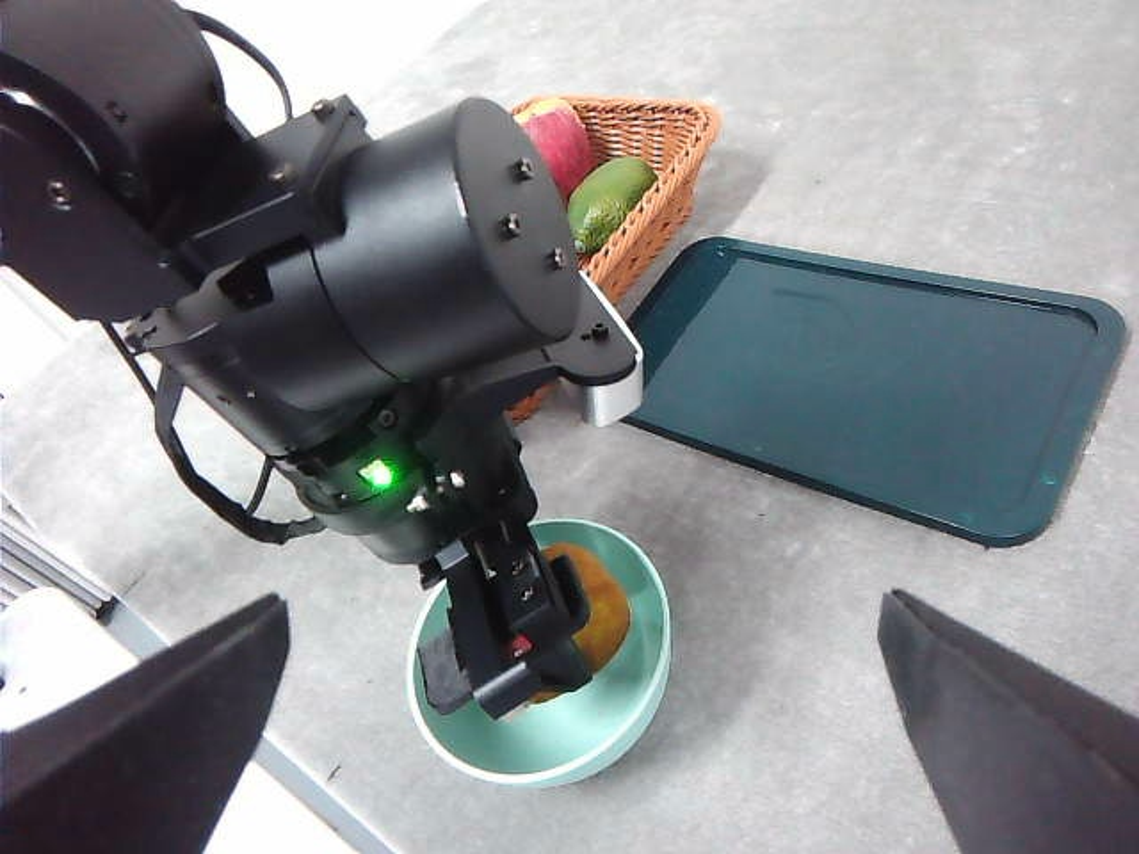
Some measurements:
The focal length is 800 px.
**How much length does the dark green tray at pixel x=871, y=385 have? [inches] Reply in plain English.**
From one end to the other, the dark green tray at pixel x=871, y=385 is roughly 10.6 in.

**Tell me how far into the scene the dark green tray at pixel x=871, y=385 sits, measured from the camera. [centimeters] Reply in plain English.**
From the viewpoint of this photo, the dark green tray at pixel x=871, y=385 is 44.2 cm away.

